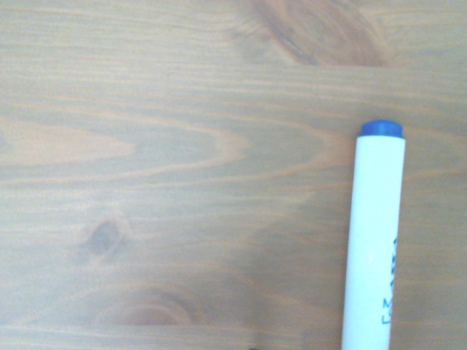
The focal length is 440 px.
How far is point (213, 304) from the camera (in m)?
0.15
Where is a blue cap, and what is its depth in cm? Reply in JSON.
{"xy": [376, 127], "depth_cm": 14.3}
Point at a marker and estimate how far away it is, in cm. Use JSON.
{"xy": [380, 141], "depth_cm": 14.1}
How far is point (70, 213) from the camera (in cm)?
14.9
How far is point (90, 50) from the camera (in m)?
0.15
